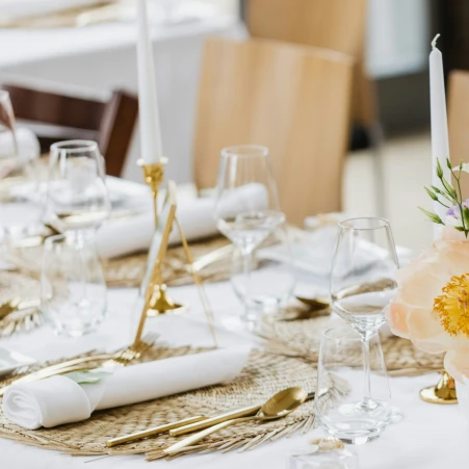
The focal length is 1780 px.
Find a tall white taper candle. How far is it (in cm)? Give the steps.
Position in the image: (438, 124)
Edge pixels: (436, 34), (440, 234)
Apparent size = sqrt((440 - 436)**2 + (234 - 34)**2) = 200 px
Actual size ~ 20.0 cm
Depth = focal length * actual size / apparent size = 1780 * 20.0 / 200 = 178.0 cm
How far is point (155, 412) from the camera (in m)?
1.829
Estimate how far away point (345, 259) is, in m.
1.783
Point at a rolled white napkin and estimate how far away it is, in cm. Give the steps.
Position in the image: (185, 215)
Edge pixels: (96, 244), (266, 194)
Apparent size = sqrt((266 - 96)**2 + (244 - 194)**2) = 177 px
Actual size ~ 23.9 cm
Depth = focal length * actual size / apparent size = 1780 * 23.9 / 177 = 240.4 cm
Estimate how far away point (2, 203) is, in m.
2.622
